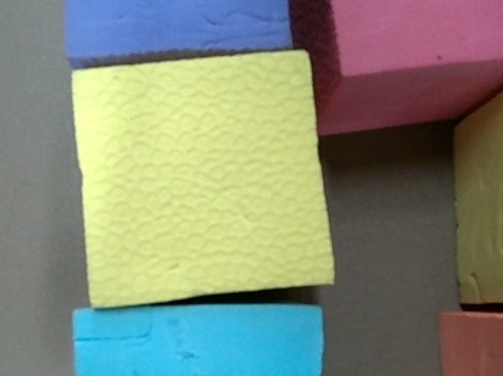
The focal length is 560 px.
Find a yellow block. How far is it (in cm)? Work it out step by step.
Position in the image: (204, 188)
Endpoints: (83, 189), (318, 166)
Span in the image = √((318 − 83)² + (189 − 166)²) = 236 px
Actual span ≈ 5.7 cm
Depth = focal length × actual span ÷ span in the image = 560 × 5.7 ÷ 236 = 13.5 cm
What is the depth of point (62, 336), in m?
0.191
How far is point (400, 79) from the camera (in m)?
0.152
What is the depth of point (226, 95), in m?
0.138
